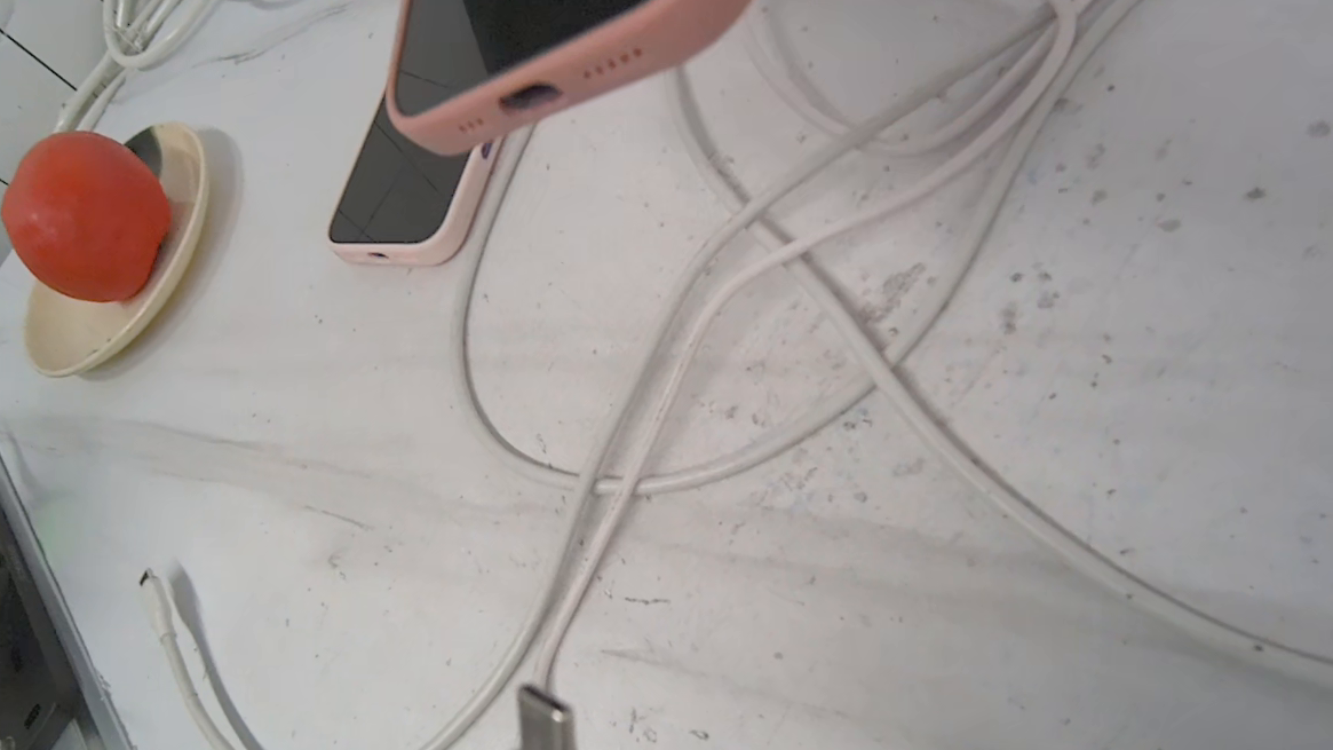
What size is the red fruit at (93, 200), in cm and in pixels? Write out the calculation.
True size ~ 7.8 cm
Endpoints: (50, 287), (122, 144)
Size in the image = sqrt((122 - 50)**2 + (287 - 144)**2) = 160 px
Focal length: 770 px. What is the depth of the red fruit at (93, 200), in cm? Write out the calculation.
Depth = focal length * true size / size in the image = 770 * 7.8 / 160 = 37.5 cm
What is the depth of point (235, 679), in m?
0.290
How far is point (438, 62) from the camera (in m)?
0.124
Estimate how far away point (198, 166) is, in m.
0.412
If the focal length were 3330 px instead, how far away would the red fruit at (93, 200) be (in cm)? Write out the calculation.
Depth = focal length * true size / size in the image = 3330 * 7.8 / 160 = 162.3 cm
